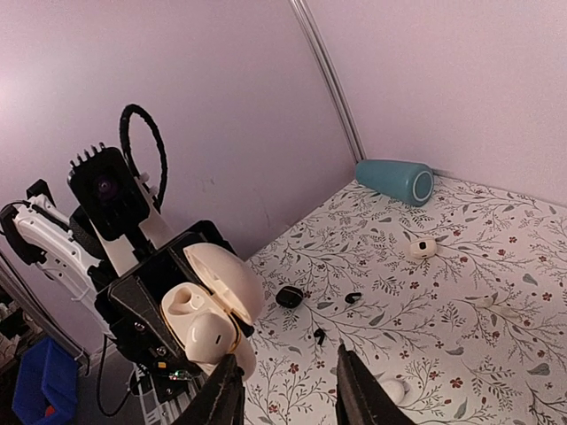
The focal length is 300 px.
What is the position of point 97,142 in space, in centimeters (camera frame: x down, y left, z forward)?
(-15.5, 42.3, 58.0)

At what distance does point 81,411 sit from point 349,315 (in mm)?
670

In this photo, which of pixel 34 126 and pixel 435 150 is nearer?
pixel 34 126

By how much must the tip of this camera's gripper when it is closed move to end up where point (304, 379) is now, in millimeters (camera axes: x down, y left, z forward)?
(212, -29, 331)

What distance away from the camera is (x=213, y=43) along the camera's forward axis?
65.1 cm

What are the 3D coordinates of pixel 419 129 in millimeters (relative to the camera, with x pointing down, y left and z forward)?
(-202, -335, 685)

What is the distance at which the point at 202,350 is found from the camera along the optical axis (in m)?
0.092

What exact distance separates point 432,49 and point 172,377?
0.845 meters

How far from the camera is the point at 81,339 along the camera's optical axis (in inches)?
25.42

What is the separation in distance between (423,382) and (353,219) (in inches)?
17.25

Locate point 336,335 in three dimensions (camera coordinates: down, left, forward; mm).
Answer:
(208, -86, 473)

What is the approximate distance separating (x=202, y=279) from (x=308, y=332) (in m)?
0.418

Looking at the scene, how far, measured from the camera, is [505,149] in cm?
50.5

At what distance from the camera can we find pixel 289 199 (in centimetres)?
86.8

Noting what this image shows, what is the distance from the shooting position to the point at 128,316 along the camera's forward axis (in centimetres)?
15.2

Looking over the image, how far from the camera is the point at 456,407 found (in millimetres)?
286

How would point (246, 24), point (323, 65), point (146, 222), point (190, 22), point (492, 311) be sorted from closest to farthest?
point (146, 222)
point (492, 311)
point (190, 22)
point (246, 24)
point (323, 65)

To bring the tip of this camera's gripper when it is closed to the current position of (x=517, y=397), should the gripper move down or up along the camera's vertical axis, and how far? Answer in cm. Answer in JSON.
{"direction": "down", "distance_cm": 18.3}

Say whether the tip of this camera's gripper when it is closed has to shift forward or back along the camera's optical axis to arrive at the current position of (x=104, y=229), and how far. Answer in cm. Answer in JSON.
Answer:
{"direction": "forward", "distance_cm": 6.3}

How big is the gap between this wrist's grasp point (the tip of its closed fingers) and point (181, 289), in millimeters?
64

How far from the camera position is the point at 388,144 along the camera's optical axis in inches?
31.99

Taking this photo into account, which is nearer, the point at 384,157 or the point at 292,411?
the point at 292,411

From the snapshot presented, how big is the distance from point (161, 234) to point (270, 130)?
63.1 centimetres

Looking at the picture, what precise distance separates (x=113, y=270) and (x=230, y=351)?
234 mm

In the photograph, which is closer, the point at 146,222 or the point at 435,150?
the point at 146,222

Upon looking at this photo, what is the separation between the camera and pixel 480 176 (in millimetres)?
599

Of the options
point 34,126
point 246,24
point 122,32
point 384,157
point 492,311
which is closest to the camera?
point 492,311
